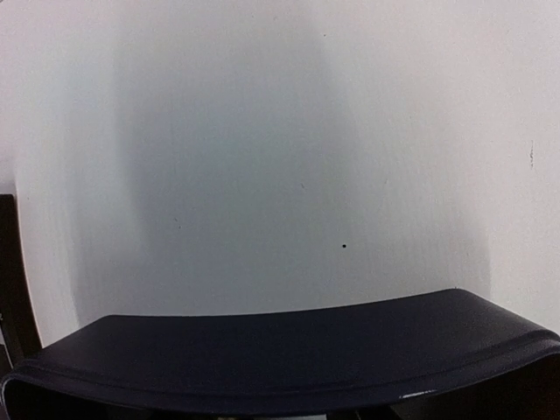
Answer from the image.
the surface at (281, 224) ↔ the surface at (150, 66) distance	3.5 in
